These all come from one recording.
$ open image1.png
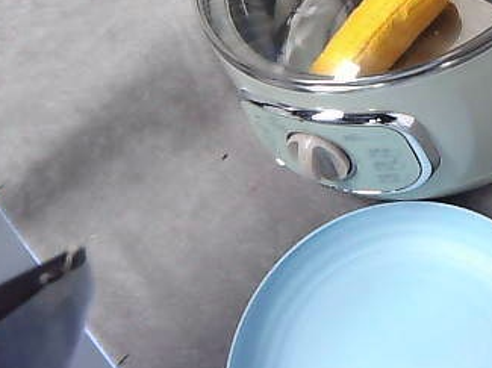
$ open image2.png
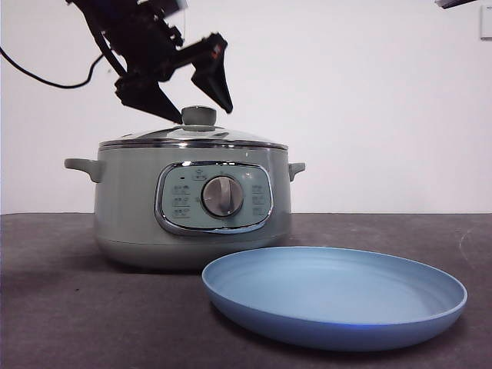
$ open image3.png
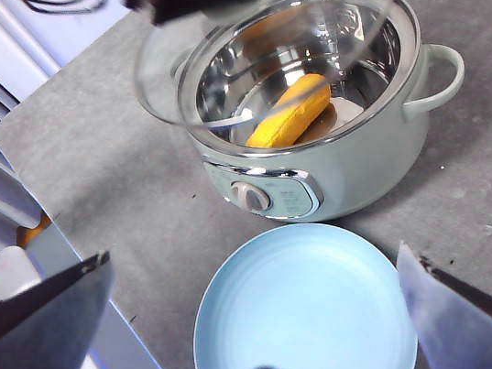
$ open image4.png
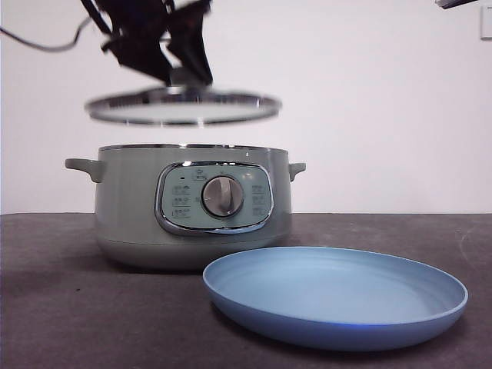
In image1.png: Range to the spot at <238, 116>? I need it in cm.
Looking through the camera, the spot at <238, 116> is about 54.5 centimeters away.
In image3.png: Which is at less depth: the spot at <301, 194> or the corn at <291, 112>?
Comparing how far the spot at <301, 194> and the corn at <291, 112> are from the camera, the nearer is the spot at <301, 194>.
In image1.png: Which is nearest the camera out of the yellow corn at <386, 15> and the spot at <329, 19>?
Between the spot at <329, 19> and the yellow corn at <386, 15>, the nearer to the camera turns out to be the yellow corn at <386, 15>.
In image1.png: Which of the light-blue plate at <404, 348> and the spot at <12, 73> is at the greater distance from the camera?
Between the light-blue plate at <404, 348> and the spot at <12, 73>, the object deeper in the scene is the spot at <12, 73>.
